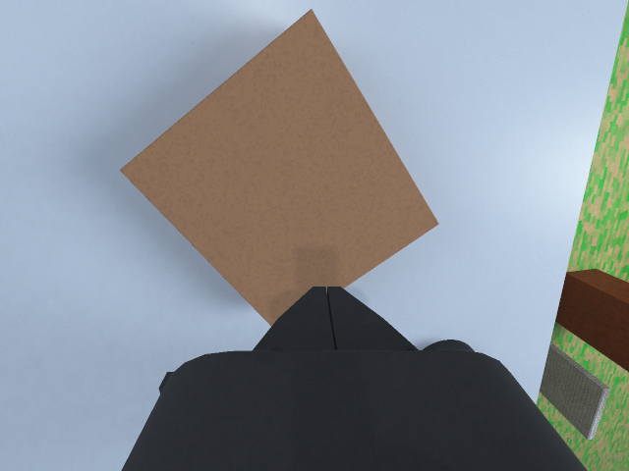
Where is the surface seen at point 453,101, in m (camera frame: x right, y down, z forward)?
(0.130, -0.125, 0.267)

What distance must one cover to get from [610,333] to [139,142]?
1.849 meters

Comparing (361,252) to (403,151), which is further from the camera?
(403,151)

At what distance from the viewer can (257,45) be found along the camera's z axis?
0.785 feet

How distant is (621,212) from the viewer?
1374mm

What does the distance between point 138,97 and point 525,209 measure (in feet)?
1.294

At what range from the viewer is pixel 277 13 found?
23.3cm

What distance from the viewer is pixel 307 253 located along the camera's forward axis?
254mm

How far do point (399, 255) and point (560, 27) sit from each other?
0.250m

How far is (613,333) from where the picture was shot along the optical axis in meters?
1.248

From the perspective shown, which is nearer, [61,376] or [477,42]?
[477,42]

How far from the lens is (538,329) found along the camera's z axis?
0.364m

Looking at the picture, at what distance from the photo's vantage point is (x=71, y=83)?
9.34 inches

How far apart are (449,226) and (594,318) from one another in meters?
1.590

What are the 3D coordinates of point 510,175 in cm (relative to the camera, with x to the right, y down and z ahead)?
(20.2, -6.2, 29.4)

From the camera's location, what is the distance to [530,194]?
303 millimetres
